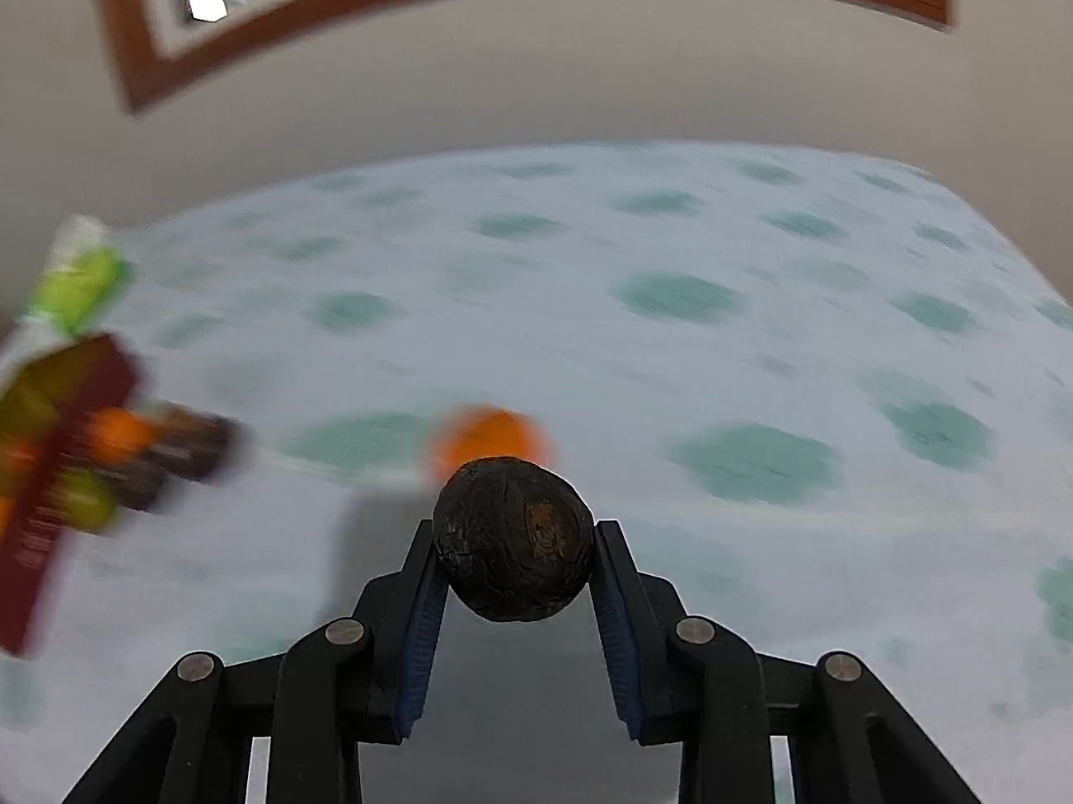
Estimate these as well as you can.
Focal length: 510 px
Does the orange @ <120, 435> need moving right or left to be centred horizontally in the frame? Format: JSON
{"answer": "right"}
the move from the dark wrinkled fruit @ <514, 531> to the orange @ <120, 435> in camera left/right, up/down, forward/back? Report lengths in cm. Roughly is fine. Positive means right and down and forward. Format: JSON
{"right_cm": -22, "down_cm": -1, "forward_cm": 12}
Quick check: is the dark wrinkled fruit @ <514, 531> too wide for fingers that open to 5 cm? Format: JSON
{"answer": false}
